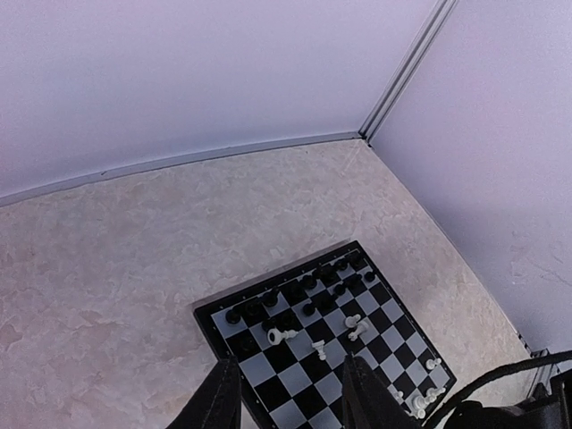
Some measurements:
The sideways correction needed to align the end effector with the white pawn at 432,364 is 21.0 centimetres right.
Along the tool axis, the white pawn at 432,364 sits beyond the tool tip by 19.2 centimetres.
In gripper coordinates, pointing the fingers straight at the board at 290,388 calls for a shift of 0.4 centimetres right and 22.7 centimetres down.
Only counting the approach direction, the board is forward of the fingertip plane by 13.8 centimetres.
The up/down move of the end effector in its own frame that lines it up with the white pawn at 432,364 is 27.8 centimetres down.
